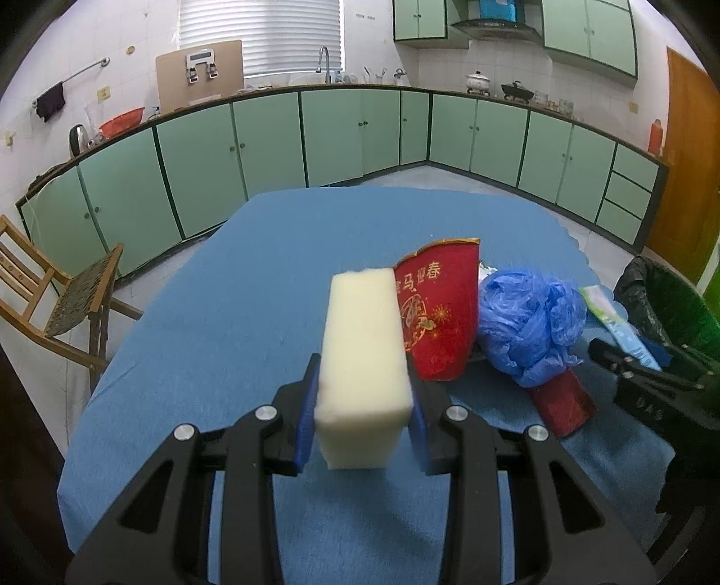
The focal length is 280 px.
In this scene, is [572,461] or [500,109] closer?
[572,461]

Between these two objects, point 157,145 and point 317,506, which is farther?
point 157,145

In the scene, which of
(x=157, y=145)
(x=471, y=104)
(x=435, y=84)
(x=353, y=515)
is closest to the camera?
(x=353, y=515)

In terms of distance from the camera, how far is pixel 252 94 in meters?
1.118

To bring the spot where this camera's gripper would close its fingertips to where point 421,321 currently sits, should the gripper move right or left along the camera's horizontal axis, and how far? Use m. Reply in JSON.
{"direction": "right", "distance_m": 0.034}

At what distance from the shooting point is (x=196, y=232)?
1337 millimetres

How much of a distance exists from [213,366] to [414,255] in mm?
178

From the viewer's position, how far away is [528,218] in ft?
1.265

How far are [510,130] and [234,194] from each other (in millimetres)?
2052

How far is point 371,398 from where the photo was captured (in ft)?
0.299

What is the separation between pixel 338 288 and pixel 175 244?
1.556 meters

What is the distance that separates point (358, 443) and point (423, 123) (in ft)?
8.716

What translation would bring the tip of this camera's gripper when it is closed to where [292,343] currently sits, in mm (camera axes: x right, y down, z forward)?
(-56, 4, 85)

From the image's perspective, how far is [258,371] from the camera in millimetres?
195

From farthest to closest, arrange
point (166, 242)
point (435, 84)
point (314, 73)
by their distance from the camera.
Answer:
point (435, 84) > point (314, 73) > point (166, 242)

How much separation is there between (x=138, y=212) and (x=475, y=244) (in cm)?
152.8

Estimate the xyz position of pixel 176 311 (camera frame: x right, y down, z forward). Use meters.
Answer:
(-0.197, 0.017, 0.244)

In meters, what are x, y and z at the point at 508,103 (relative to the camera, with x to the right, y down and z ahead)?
(1.137, -1.498, 1.543)

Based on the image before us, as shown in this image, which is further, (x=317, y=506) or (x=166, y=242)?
(x=166, y=242)

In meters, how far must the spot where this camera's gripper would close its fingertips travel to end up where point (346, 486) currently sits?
0.076

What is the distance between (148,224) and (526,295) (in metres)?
1.582

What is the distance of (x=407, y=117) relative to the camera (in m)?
1.954

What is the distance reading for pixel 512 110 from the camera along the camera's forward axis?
1.554 metres

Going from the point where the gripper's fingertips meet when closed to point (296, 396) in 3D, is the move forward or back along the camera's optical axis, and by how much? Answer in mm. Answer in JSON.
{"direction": "back", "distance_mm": 45}

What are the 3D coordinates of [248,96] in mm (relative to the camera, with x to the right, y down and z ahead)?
(-616, -1072, 1116)

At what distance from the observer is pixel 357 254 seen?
0.309 meters

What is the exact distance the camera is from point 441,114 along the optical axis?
2034mm
